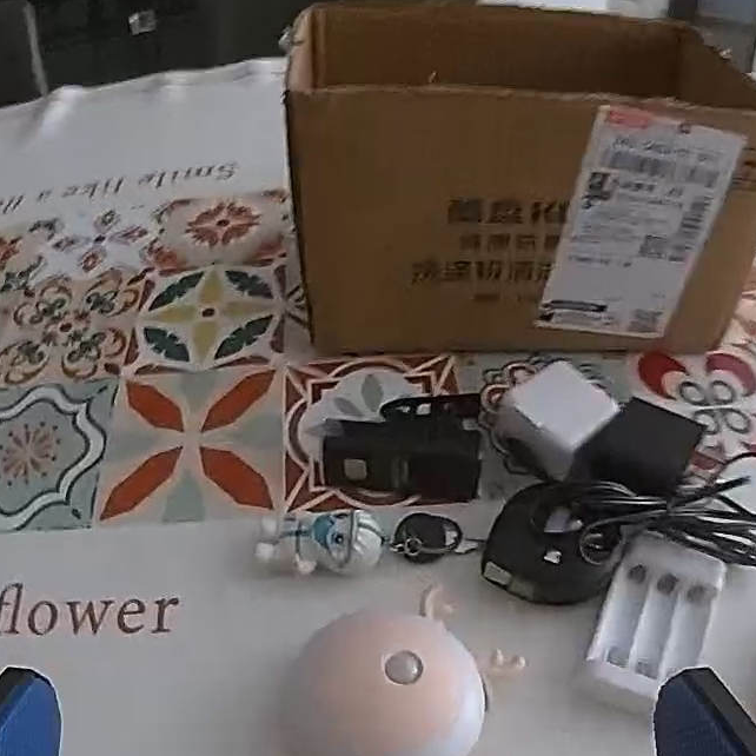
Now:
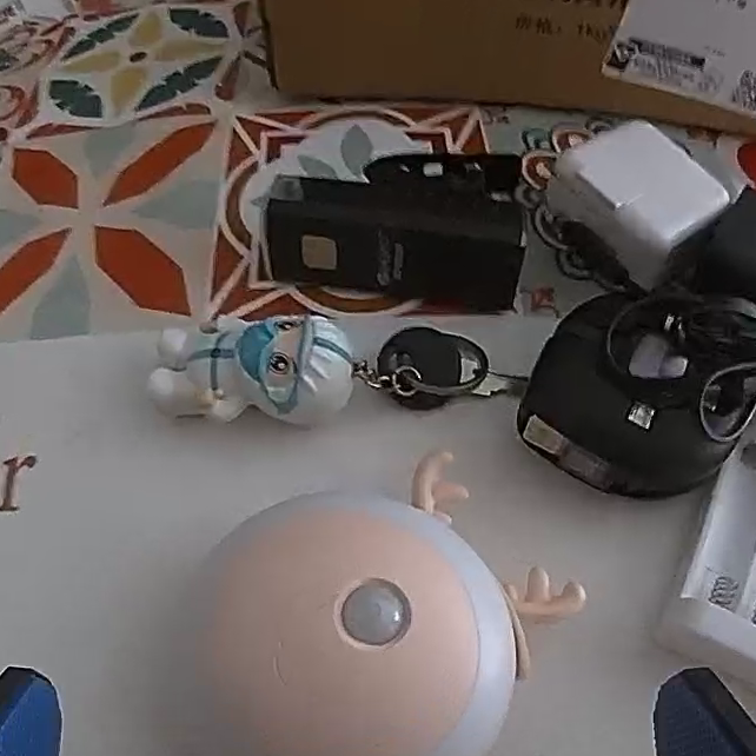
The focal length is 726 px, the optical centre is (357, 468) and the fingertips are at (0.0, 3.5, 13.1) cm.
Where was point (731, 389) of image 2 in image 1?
[611, 534]
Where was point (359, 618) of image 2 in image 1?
[393, 670]
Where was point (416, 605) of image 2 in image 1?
[426, 664]
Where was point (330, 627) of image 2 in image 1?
[377, 674]
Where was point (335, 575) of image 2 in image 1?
[378, 648]
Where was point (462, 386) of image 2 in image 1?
[447, 548]
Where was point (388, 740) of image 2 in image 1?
[413, 734]
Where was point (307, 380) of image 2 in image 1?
[356, 548]
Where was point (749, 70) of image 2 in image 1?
[639, 307]
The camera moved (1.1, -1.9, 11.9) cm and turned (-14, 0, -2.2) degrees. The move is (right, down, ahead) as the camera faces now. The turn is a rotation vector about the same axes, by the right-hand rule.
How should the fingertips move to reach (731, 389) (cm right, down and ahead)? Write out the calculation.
Same point in image 1: (611, 534)
Lens distortion: too large to triangulate
Depth by eye ≈ 15.9 cm
Right of the camera ≈ 9.1 cm
Down from the camera ≈ -1.9 cm
From the fingertips = (right, down, depth) - fingertips = (9.1, -1.9, 15.9) - (0.0, 3.5, 13.1) = (9.1, -5.4, 2.8) cm
Between the fingers? no
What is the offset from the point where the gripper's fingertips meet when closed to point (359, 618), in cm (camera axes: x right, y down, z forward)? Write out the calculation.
Same point in image 1: (393, 670)
Lens distortion: small
Corrected for the turn = (393, 670) rotated by (14, 0, 2.2) degrees = (388, 489)
Shift in y = 489 - 618 = -129 px
Pixels from centre = 489 - 468 = 21 px
Depth = (focal length · move down - pixels from centre · move ahead) / shift = (726 · (-1.9) - 21 · 11.9) / (-129) = (-1379.4 - 249.9) / (-129) = -1629.3 / (-129) = 12.6 cm
Right of the camera = (x - centre x) · depth / focal length = (359 - 357) · 12.6 / 726 = 0.0 cm
Down from the camera = (y - centre y) · depth / focal length = (618 - 468) · 12.6 / 726 = 2.6 cm
From the fingertips = (right, down, depth) - fingertips = (0.0, 2.6, 12.6) - (0.0, 3.5, 13.1) = (0.0, -0.9, -0.5) cm
Between the fingers? yes
